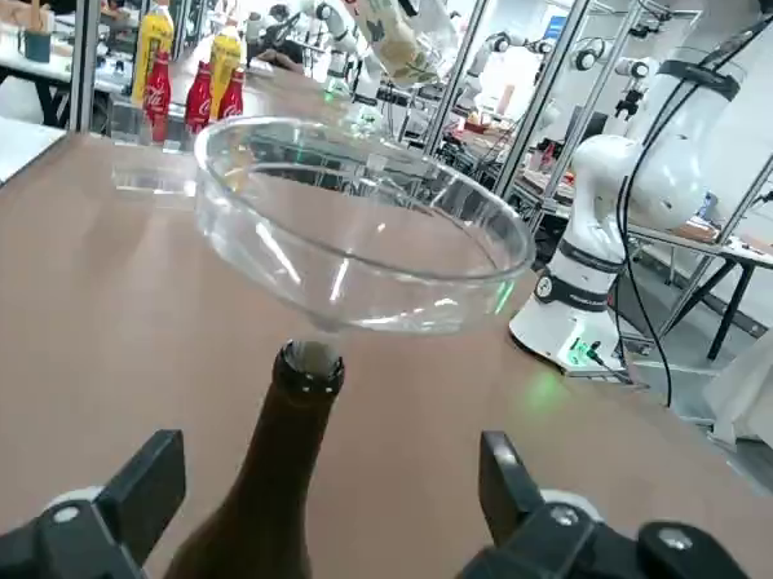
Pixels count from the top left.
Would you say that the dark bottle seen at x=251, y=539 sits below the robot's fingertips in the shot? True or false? true
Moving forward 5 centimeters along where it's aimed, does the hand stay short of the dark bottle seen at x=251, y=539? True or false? true
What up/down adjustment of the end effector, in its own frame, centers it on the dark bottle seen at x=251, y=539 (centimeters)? 8.2 down
